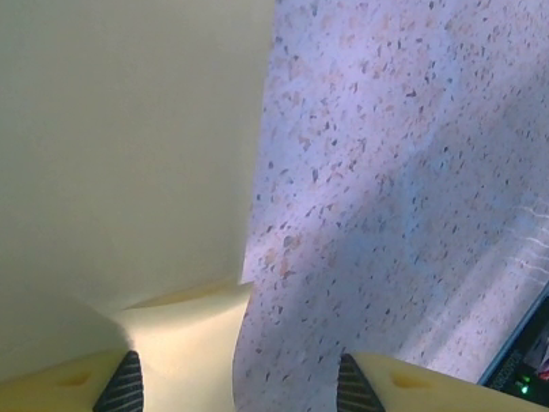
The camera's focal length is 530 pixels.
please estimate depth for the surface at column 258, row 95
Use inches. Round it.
4 inches.

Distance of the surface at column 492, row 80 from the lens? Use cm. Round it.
18 centimeters.

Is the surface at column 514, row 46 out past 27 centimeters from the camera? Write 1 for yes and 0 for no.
0

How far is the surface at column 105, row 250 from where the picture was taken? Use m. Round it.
0.08 meters.

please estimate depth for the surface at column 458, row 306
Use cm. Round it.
25 centimeters.

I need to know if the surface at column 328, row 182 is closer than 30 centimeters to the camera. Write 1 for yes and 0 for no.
1

